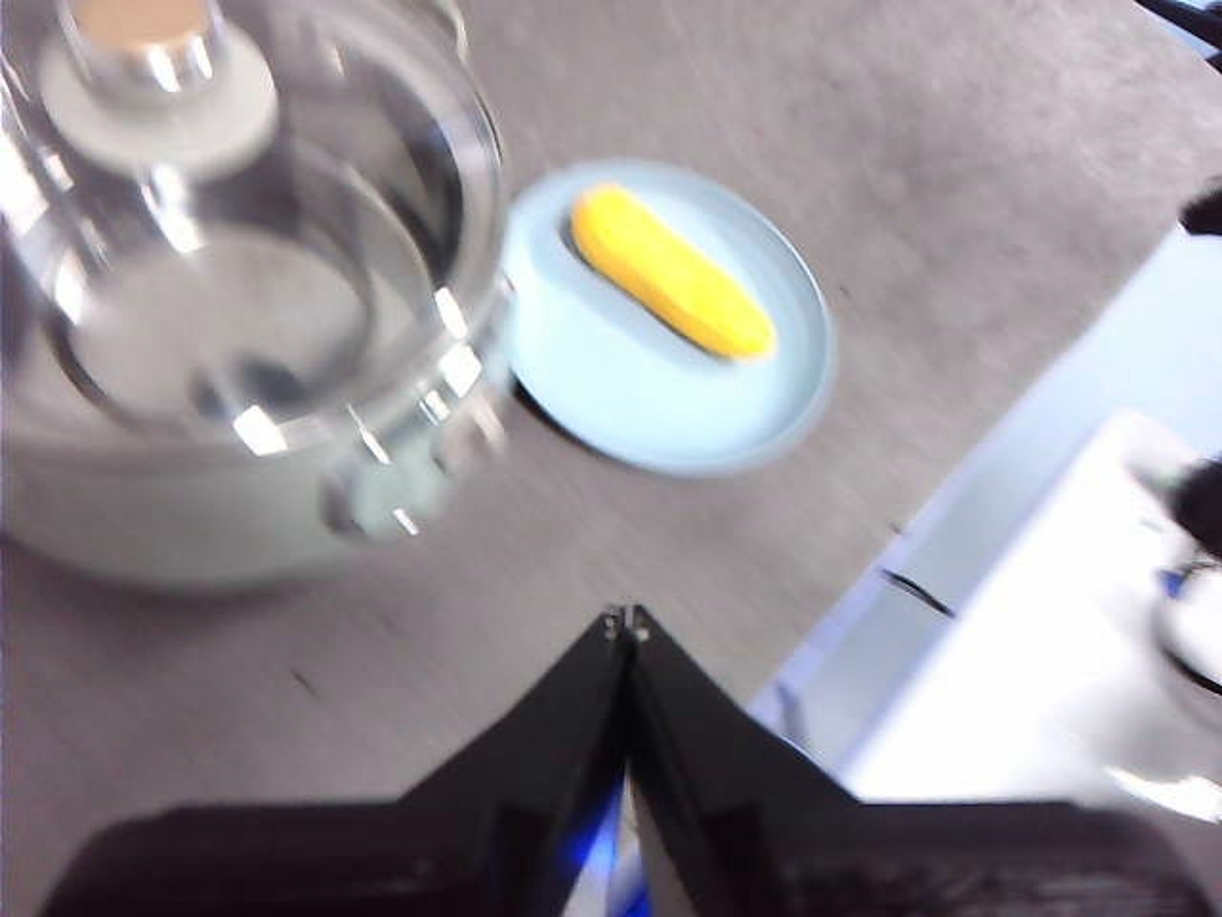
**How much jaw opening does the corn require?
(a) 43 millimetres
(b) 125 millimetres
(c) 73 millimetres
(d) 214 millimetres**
(a) 43 millimetres

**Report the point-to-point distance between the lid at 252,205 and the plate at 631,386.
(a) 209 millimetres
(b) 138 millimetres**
(a) 209 millimetres

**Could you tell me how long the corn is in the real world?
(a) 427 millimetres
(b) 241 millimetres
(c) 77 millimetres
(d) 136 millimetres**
(d) 136 millimetres

